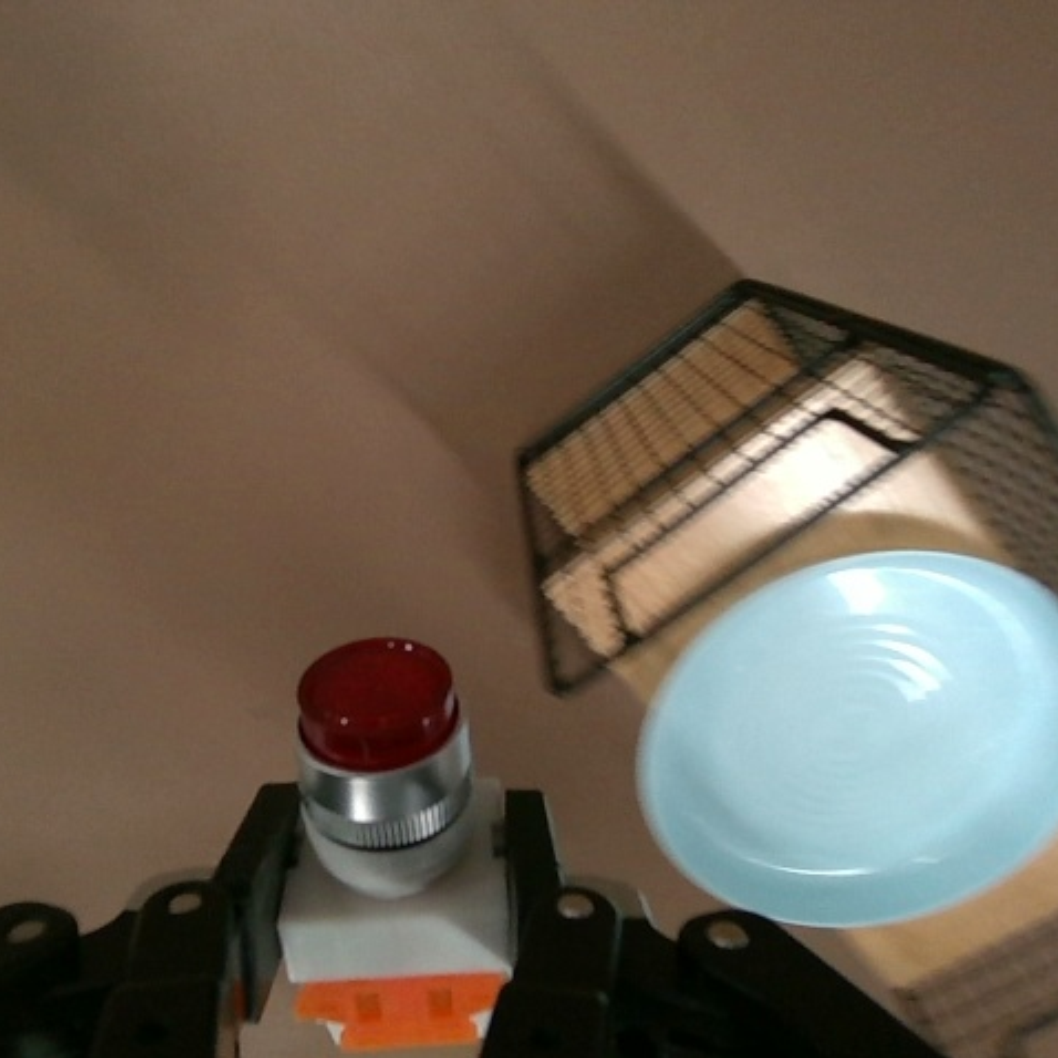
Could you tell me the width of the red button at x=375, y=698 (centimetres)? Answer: 2.2 cm, roughly.
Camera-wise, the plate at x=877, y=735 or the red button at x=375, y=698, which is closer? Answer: The nearer one is the red button.
